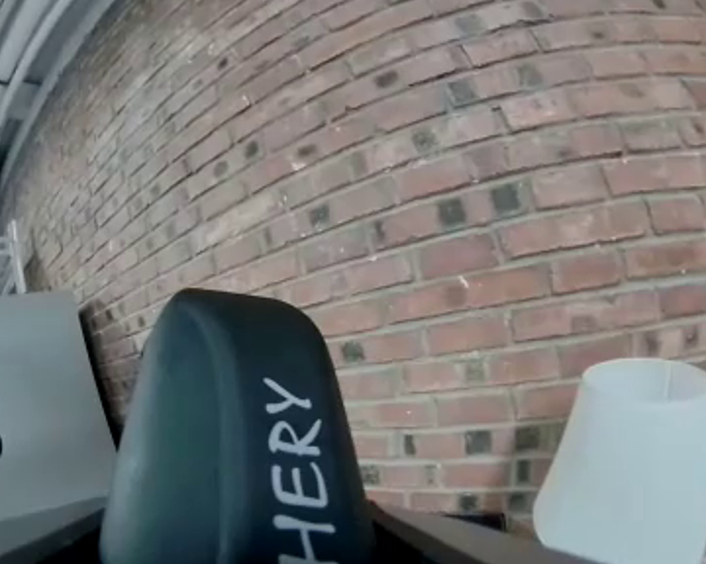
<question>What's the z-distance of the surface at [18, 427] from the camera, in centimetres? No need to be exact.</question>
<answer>In this image, the depth of the surface at [18, 427] is roughly 37 centimetres.</answer>
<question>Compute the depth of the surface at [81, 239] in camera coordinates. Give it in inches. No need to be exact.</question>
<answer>The surface at [81, 239] has a depth from the camera of 30 inches.</answer>
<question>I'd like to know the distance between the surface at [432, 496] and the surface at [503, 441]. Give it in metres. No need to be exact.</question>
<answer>The distance separating the surface at [432, 496] and the surface at [503, 441] is roughly 0.16 metres.</answer>
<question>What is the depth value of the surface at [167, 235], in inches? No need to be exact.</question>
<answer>From where the picture was taken, the surface at [167, 235] is about 25 inches away.</answer>
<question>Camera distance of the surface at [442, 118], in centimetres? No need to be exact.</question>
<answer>The surface at [442, 118] appears at a camera distance of 48 centimetres.</answer>
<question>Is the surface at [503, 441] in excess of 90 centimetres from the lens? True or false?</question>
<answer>false</answer>
